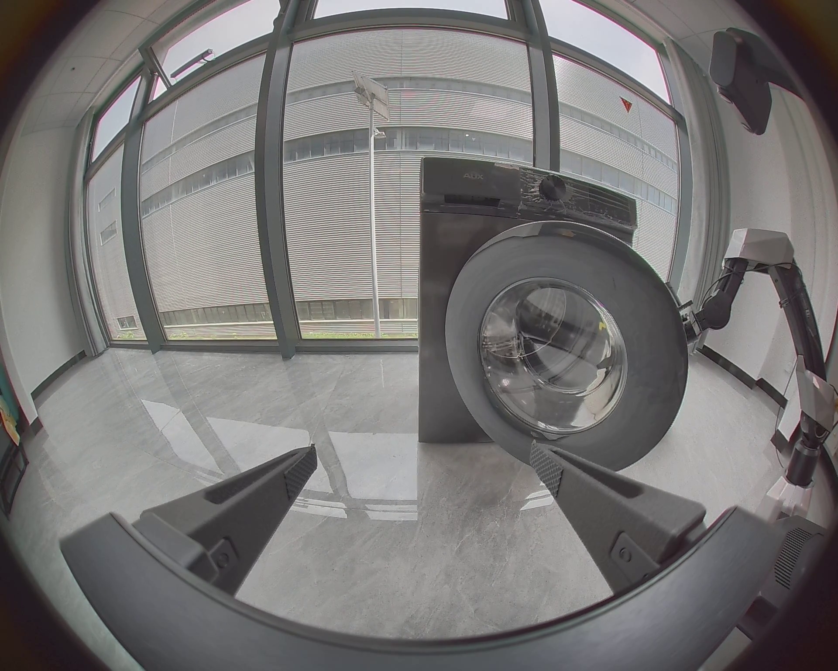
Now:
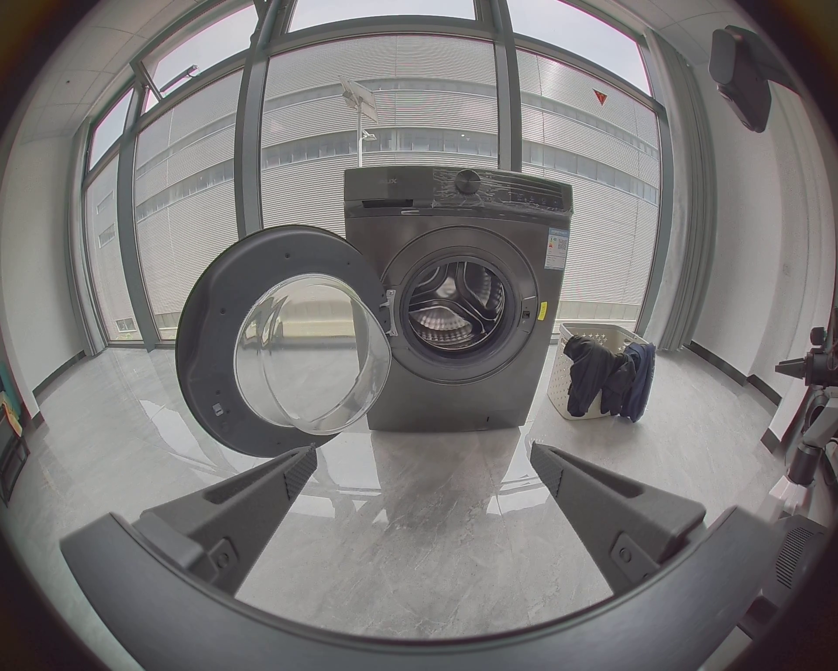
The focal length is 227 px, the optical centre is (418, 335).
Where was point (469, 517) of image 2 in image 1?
[535, 526]
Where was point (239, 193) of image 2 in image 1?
[261, 186]
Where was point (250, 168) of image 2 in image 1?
[272, 160]
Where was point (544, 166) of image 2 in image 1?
[572, 173]
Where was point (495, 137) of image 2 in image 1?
[531, 140]
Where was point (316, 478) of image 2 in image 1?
[368, 499]
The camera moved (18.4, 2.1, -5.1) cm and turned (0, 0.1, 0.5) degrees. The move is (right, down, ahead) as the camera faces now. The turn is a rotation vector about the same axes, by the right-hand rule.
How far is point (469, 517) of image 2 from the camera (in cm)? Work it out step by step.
In image 1: (535, 526)
Lens distortion: too large to triangulate
Estimated depth: about 51.4 cm
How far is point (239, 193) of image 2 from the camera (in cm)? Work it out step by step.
In image 1: (261, 186)
Lens distortion: too large to triangulate
Estimated depth: about 92.3 cm
